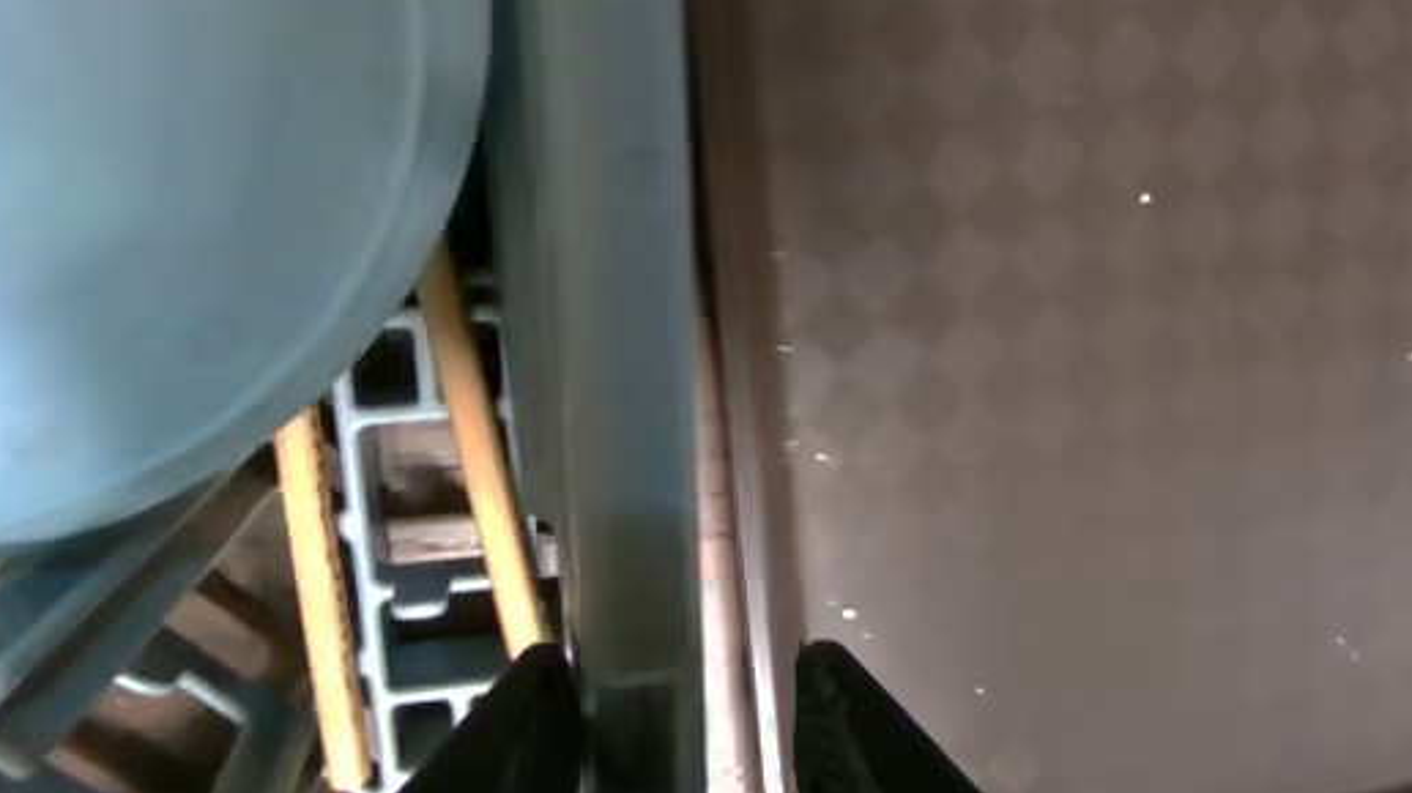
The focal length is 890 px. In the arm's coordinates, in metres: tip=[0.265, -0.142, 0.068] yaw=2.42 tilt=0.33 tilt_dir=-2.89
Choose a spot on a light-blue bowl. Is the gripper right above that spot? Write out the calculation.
Light-blue bowl: pixel (97, 184)
Going straight down, the gripper lands at: (665, 688)
Offset right in the image ~ -0.046 m
Offset up in the image ~ 0.052 m
Image right, in the arm's axes = (cos(yaw), sin(yaw)) = (cos(2.42), sin(2.42)) = (-0.751, 0.661)
Image up, in the arm's axes = (-sin(yaw), cos(yaw)) = (-0.661, -0.751)
Move = offset right * image right + offset up * image up = -0.046 * (-0.751, 0.661) + 0.052 * (-0.661, -0.751) = (0.000, -0.069) m
Goal = tip + move = (0.265, -0.142) + (0.000, -0.069) = (0.265, -0.211) m
Length of the move = sqrt(0.000**2 + (-0.069)**2) = 0.069 m
Lined up (within 0.02 m)? 0.069 >= 0.02, so no
